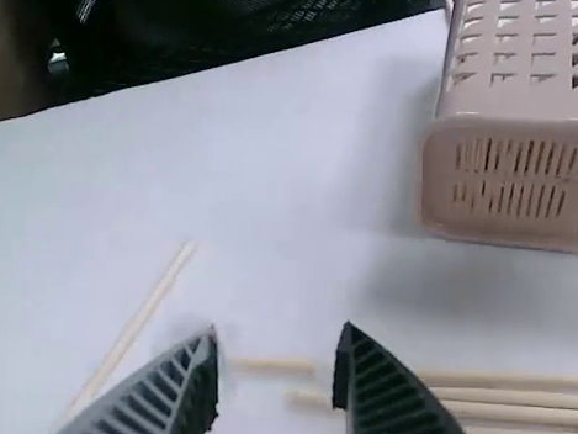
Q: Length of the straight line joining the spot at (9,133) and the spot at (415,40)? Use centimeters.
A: 27.9 cm
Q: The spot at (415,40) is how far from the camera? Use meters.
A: 0.368 m
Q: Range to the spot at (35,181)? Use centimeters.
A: 33.6 cm
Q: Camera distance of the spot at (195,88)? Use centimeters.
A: 37.6 cm
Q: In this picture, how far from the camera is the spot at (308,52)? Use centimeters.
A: 37.8 cm
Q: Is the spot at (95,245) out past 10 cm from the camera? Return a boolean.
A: true
